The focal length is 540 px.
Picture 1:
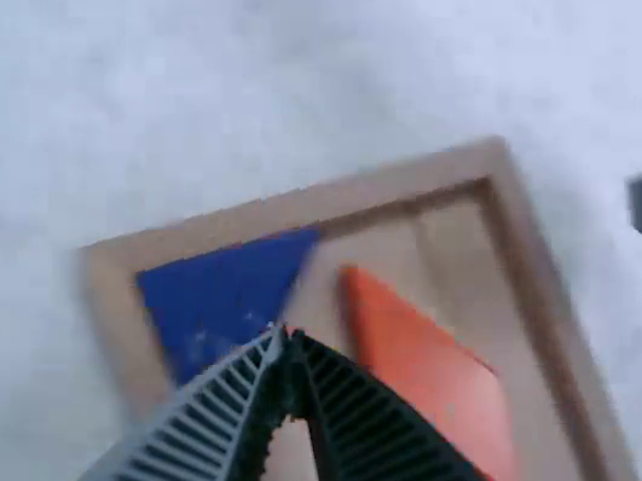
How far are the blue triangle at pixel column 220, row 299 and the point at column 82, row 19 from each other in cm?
approx 8.8 centimetres
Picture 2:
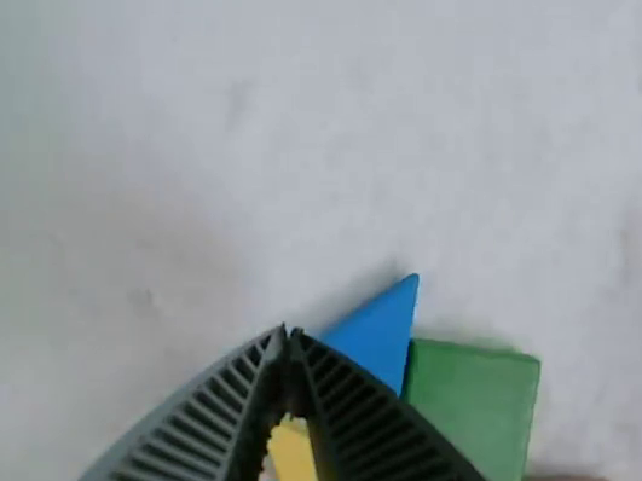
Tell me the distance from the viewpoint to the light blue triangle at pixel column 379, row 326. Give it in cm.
Depth: 13.8 centimetres.
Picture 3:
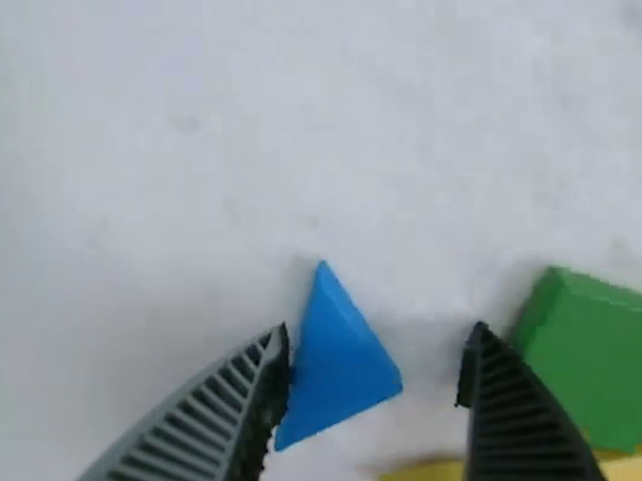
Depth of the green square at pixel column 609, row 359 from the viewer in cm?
The depth is 10.8 centimetres.
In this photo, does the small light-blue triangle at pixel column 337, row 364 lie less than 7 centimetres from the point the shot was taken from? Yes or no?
no
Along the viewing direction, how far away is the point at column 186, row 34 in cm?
I'd estimate 10.1 centimetres.
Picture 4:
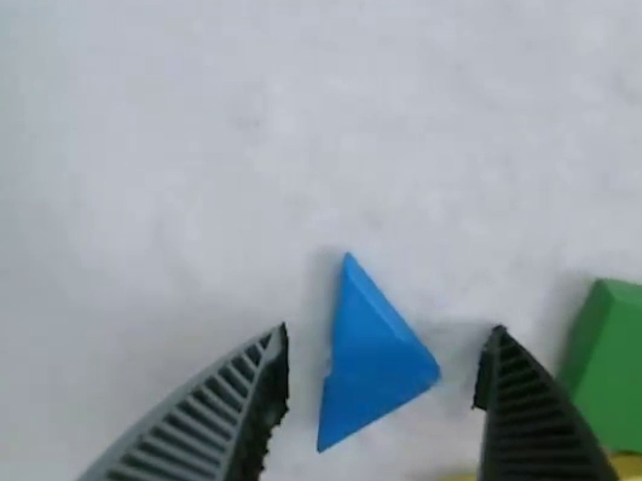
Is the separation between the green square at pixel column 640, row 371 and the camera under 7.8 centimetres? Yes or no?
no
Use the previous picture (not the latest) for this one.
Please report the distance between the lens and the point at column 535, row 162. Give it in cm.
10.7 centimetres.
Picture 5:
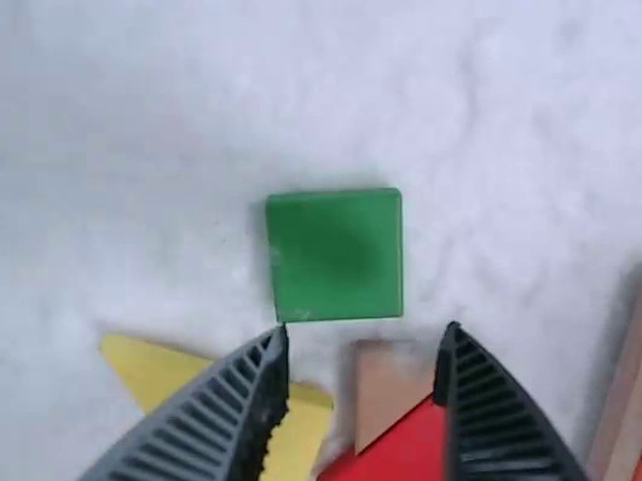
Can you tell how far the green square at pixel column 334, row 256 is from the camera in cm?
That's 14.8 centimetres.
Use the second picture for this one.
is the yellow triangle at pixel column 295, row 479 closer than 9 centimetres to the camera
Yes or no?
no
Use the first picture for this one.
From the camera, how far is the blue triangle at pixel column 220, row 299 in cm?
The blue triangle at pixel column 220, row 299 sits about 15.2 centimetres away.
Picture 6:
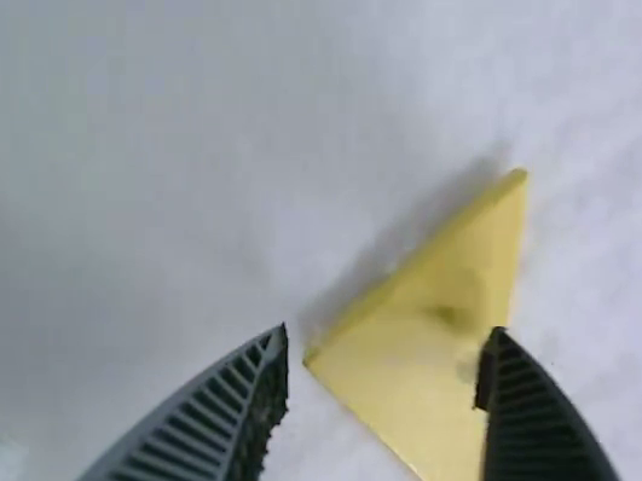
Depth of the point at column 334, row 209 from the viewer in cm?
The point at column 334, row 209 sits about 13.3 centimetres away.
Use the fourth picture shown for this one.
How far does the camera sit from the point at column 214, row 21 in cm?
Somewhere near 10.4 centimetres.
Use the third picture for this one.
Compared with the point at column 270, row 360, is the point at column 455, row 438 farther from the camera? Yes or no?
yes
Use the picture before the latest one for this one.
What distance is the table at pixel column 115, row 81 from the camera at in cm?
About 14.2 centimetres from the camera.
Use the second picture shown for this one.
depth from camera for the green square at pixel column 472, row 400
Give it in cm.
That's 14.0 centimetres.
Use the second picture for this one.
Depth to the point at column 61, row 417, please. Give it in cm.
The camera is 14.5 centimetres from the point at column 61, row 417.
